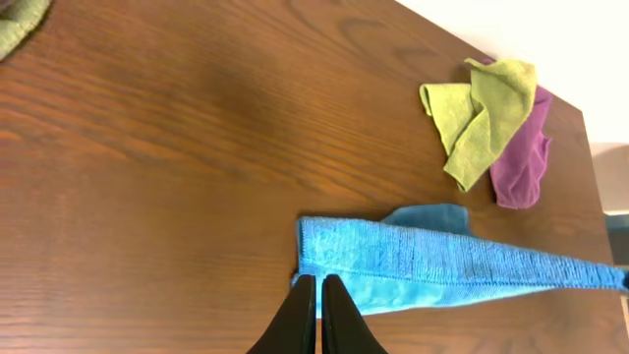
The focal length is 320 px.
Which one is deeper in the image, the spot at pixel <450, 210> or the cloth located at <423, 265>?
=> spot at pixel <450, 210>
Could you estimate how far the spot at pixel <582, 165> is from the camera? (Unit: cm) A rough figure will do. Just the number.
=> 79
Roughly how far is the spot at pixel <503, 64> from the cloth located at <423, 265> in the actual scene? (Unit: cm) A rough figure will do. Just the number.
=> 42
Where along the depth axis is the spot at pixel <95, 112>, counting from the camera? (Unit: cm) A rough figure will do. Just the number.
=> 27
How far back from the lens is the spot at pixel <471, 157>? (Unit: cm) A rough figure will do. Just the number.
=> 52
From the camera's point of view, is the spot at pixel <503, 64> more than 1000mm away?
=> no
